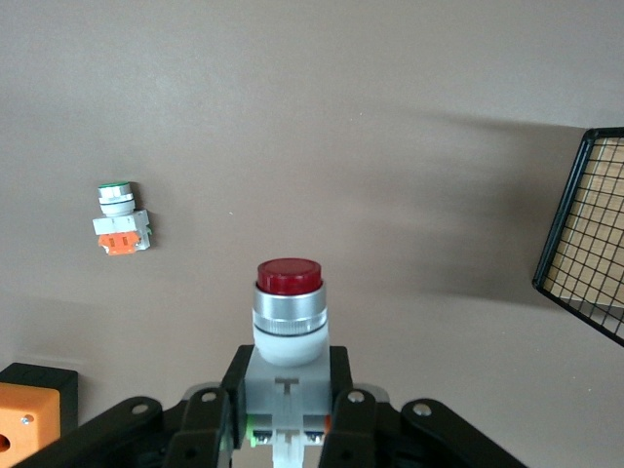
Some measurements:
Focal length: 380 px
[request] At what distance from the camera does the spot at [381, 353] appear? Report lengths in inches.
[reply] 15.7in, roughly.
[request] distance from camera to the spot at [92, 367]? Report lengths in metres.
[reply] Around 0.400m.
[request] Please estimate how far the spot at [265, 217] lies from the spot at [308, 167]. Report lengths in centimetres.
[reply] Close to 6.3cm.
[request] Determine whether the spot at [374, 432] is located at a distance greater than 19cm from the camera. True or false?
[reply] false
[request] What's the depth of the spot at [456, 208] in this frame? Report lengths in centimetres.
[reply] 35.9cm from the camera.
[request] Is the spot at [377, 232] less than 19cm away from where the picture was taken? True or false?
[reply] false
